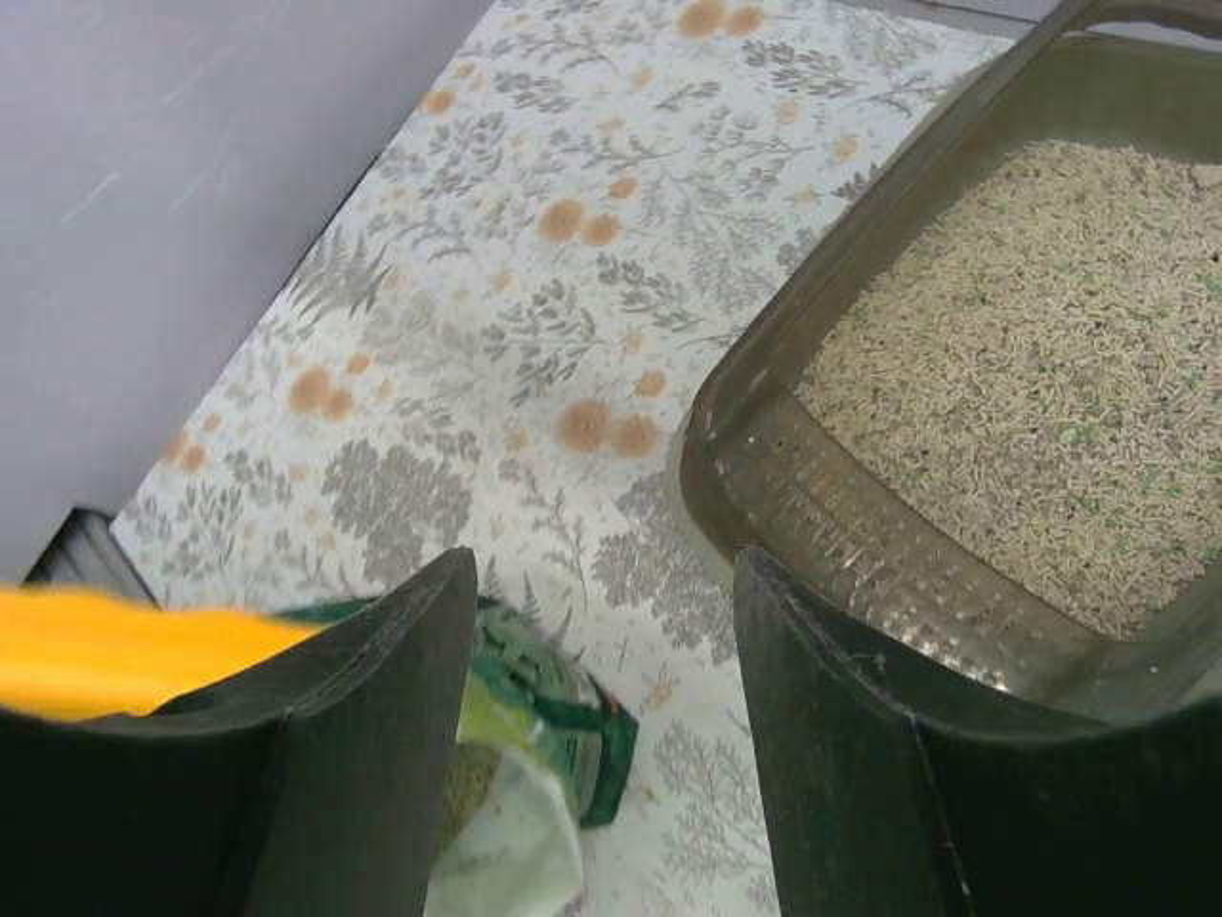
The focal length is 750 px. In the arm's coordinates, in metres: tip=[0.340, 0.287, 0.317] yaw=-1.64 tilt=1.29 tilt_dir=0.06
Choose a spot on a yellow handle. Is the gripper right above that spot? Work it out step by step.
Yellow handle: at (83, 654)
Spot straight below the gripper: (839, 694)
Gap right in the image ≈ -0.093 m
Gap up in the image ≈ -0.018 m (measured in the arm's xy plane; from this camera angle, the point appears above the landing spot)
Image right, in the arm's axes = (cos(yaw), sin(yaw)) = (cos(-1.64), sin(-1.64)) = (-0.069, -0.998)
Image up, in the arm's axes = (-sin(yaw), cos(yaw)) = (0.998, -0.069)
Move = gap right × image right + gap up × image up = -0.093 × (-0.069, -0.998) + (-0.018) × (0.998, -0.069) = (-0.012, 0.094) m
New position = tip + move = (0.340, 0.287) + (-0.012, 0.094) = (0.328, 0.381) m
Distance to move = √((-0.012)² + 0.094²) = 0.095 m
Lined up (within 0.02 m)? 0.095 ≥ 0.02, so no
